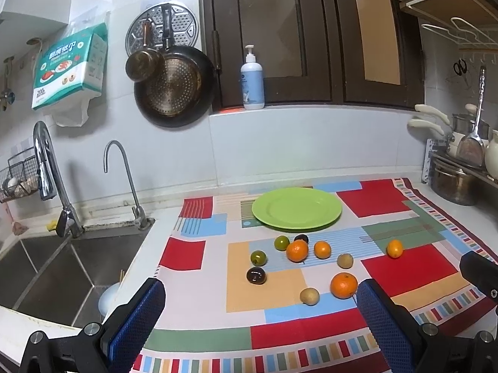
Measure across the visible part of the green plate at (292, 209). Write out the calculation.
Physical size ≈ 21.6 cm
Edge pixels: (252, 209), (341, 209)
Size in the image = 341 - 252 = 89 px
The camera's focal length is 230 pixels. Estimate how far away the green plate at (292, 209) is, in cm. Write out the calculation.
Depth = focal length × physical size / size in the image = 230 × 21.6 / 89 = 55.8 cm
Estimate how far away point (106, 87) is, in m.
0.483
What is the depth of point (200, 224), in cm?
54.8
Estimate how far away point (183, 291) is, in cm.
35.3
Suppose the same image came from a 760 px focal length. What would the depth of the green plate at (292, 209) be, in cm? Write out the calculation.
Depth = focal length × physical size / size in the image = 760 × 21.6 / 89 = 184.4 cm
